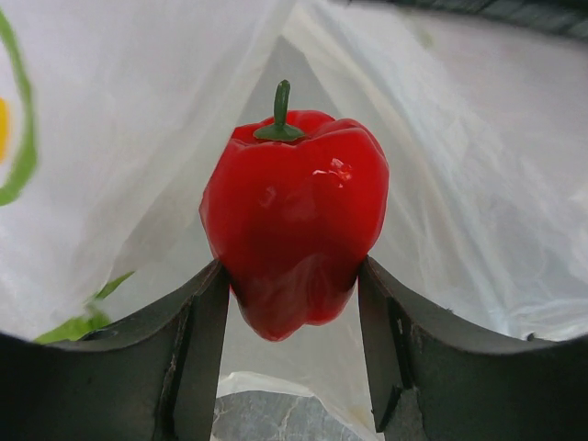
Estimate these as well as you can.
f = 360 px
(1) Now find how far the surface at [107, 337] is from the surface at [147, 416].
Solution: It's about 1.7 centimeters.
(2) Note to self: check how much farther the surface at [216, 274] is from the camera than the surface at [419, 377].
Solution: Close to 4.8 centimeters.
(3) Which is farther from the spot the photo was taken from, the surface at [129, 288] or the surface at [107, 337]?
Solution: The surface at [129, 288] is further away.
(4) Does the surface at [147, 416] lie beyond 5 centimeters of the camera? Answer yes or no.
Solution: yes
(5) What's the straight distance from the surface at [419, 377] over to the surface at [129, 288]?
Solution: Around 17.6 centimeters.
(6) How far into the scene is the surface at [143, 158], counting from the camera?
Solution: That's 21.2 centimeters.
